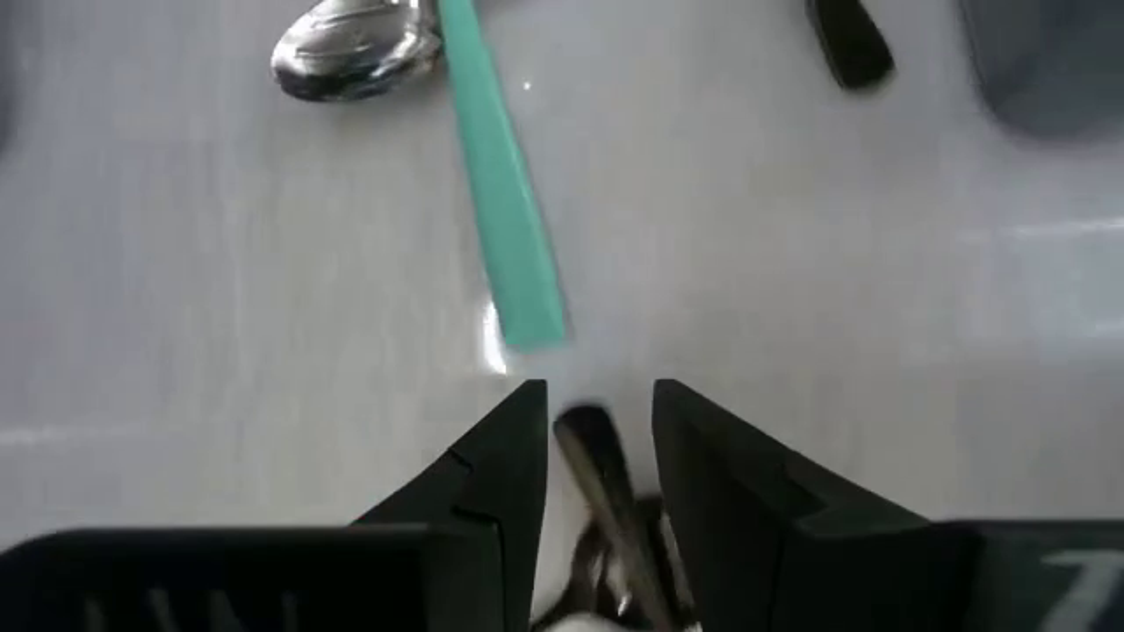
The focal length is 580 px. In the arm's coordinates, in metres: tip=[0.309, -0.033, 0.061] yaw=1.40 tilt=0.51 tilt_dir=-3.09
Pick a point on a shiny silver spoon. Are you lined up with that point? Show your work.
Shiny silver spoon: at (605, 501)
Spot straight below the gripper: (622, 407)
Gap right in the picture ~ -0.006 m
Gap up in the picture ~ -0.025 m
Picture right, in the arm's axes = (cos(yaw), sin(yaw)) = (cos(1.40), sin(1.40)) = (0.170, 0.985)
Picture up, in the arm's axes = (-sin(yaw), cos(yaw)) = (-0.985, 0.170)
Move = gap right * picture right + gap up * picture up = -0.006 * (0.170, 0.985) + (-0.025) * (-0.985, 0.170) = (0.024, -0.010) m
New position = tip + move = (0.309, -0.033) + (0.024, -0.010) = (0.333, -0.043) m
Distance to move = sqrt(0.024**2 + (-0.010)**2) = 0.026 m
Lined up (within 0.02 m)? 0.026 >= 0.02, so no
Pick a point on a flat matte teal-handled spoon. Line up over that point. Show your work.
Flat matte teal-handled spoon: at (483, 158)
Spot straight below the gripper: (622, 407)
Gap right in the picture ~ -0.041 m
Gap up in the picture ~ 0.075 m
Picture right, in the arm's axes = (cos(yaw), sin(yaw)) = (cos(1.40), sin(1.40)) = (0.170, 0.985)
Picture up, in the arm's axes = (-sin(yaw), cos(yaw)) = (-0.985, 0.170)
Move = gap right * picture right + gap up * picture up = -0.041 * (0.170, 0.985) + 0.075 * (-0.985, 0.170) = (-0.081, -0.028) m
New position = tip + move = (0.309, -0.033) + (-0.081, -0.028) = (0.228, -0.061) m
Distance to move = sqrt((-0.081)**2 + (-0.028)**2) = 0.086 m
Lined up already (within 0.02 m)? 0.086 >= 0.02, so no
